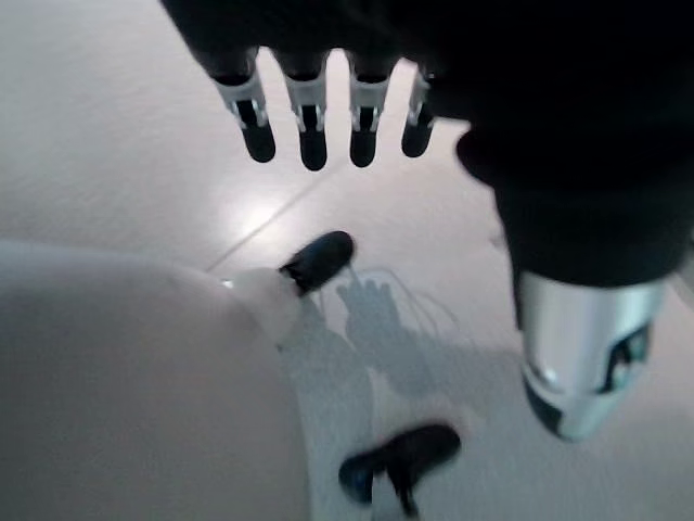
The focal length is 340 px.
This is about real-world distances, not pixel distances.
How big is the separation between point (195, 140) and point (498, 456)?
2.308 ft

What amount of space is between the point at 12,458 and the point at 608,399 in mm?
258

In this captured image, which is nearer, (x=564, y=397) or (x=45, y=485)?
(x=45, y=485)

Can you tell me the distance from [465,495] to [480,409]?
0.435ft

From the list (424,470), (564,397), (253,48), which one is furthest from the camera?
(424,470)

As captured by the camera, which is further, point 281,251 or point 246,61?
point 281,251

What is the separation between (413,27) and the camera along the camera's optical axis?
2.77 inches

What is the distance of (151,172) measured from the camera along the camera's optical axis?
0.554 m

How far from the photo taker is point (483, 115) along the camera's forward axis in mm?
90

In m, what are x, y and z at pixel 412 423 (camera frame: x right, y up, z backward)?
(0.091, -0.229, -0.537)

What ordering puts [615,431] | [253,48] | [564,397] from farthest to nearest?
[615,431] > [564,397] > [253,48]

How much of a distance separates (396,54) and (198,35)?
4.5cm

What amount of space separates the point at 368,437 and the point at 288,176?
1.436ft

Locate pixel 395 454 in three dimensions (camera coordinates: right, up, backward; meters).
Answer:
(0.060, -0.262, -0.510)

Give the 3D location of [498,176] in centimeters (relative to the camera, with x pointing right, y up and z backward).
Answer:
(4.4, 3.2, -10.5)

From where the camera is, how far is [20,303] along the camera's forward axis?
0.117 metres

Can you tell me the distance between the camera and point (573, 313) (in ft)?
0.489

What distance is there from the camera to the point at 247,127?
169mm

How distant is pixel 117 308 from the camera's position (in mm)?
142

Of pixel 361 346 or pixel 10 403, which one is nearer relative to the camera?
pixel 10 403

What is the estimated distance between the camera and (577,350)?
166 mm

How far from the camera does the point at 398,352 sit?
1.778 ft

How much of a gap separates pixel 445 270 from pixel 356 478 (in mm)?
343
